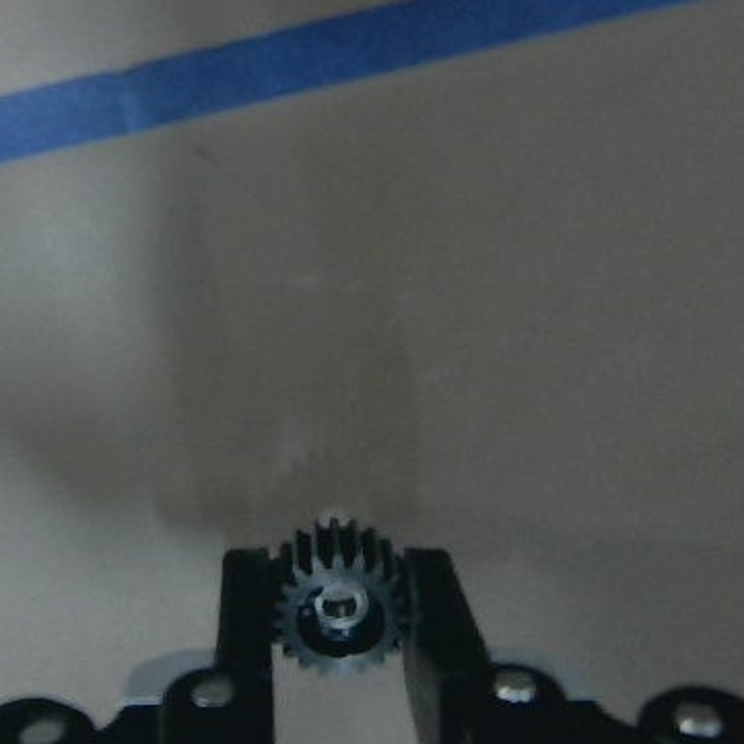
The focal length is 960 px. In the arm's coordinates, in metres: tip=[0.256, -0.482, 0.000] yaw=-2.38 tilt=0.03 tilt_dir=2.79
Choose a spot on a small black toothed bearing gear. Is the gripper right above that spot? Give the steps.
Small black toothed bearing gear: pixel (341, 615)
Where the gripper would land: (335, 610)
Error right in the image ≈ 0.000 m
Error up in the image ≈ 0.006 m
Image right, in the arm's axes = (cos(yaw), sin(yaw)) = (cos(-2.38), sin(-2.38)) = (-0.724, -0.690)
Image up, in the arm's axes = (-sin(yaw), cos(yaw)) = (0.690, -0.724)
Move = error right * image right + error up * image up = 0.000 * (-0.724, -0.690) + 0.006 * (0.690, -0.724) = (0.004, -0.004) m
Target = tip + move = (0.256, -0.482) + (0.004, -0.004) = (0.260, -0.486) m
Length of the move = sqrt(0.004^2 + (-0.004)^2) = 0.006 m
Lined up (within 0.02 m)? 0.006 < 0.02, so yes
